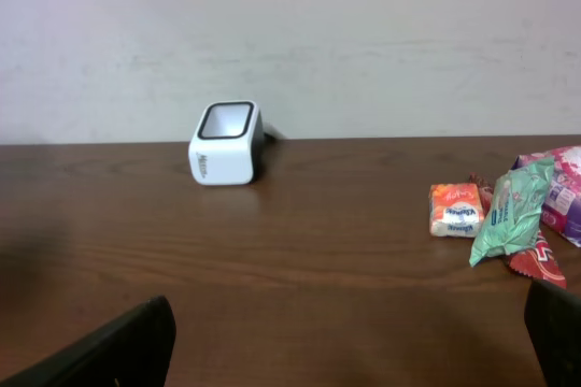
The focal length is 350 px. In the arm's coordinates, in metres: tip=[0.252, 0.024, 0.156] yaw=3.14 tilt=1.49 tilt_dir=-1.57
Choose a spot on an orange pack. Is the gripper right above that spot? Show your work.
Orange pack: at (456, 218)
Where the gripper would land: below the picture
Error right in the picture ≈ 0.113 m
Error up in the picture ≈ 0.237 m
Picture right, in the arm's axes = (cos(yaw), sin(yaw)) = (cos(3.14), sin(3.14)) = (-1.000, 0.002)
Picture up, in the arm's axes = (-sin(yaw), cos(yaw)) = (-0.002, -1.000)
Move = error right × picture right + error up × picture up = 0.113 × (-1.000, 0.002) + 0.237 × (-0.002, -1.000) = (-0.113, -0.237) m
Target = tip + move = (0.252, 0.024) + (-0.113, -0.237) = (0.139, -0.213) m
Length of the move = √((-0.113)² + (-0.237)²) = 0.263 m
Lined up (within 0.02 m)? 0.263 ≥ 0.02, so no
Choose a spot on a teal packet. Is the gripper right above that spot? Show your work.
Teal packet: at (507, 235)
Where the gripper would land: below the picture
Error right in the picture ≈ 0.143 m
Error up in the picture ≈ 0.188 m
Picture right, in the arm's axes = (cos(yaw), sin(yaw)) = (cos(3.14), sin(3.14)) = (-1.000, 0.002)
Picture up, in the arm's axes = (-sin(yaw), cos(yaw)) = (-0.002, -1.000)
Move = error right × picture right + error up × picture up = 0.143 × (-1.000, 0.002) + 0.188 × (-0.002, -1.000) = (-0.143, -0.188) m
Target = tip + move = (0.252, 0.024) + (-0.143, -0.188) = (0.109, -0.164) m
Length of the move = √((-0.143)² + (-0.188)²) = 0.236 m
Lined up (within 0.02 m)? 0.236 ≥ 0.02, so no
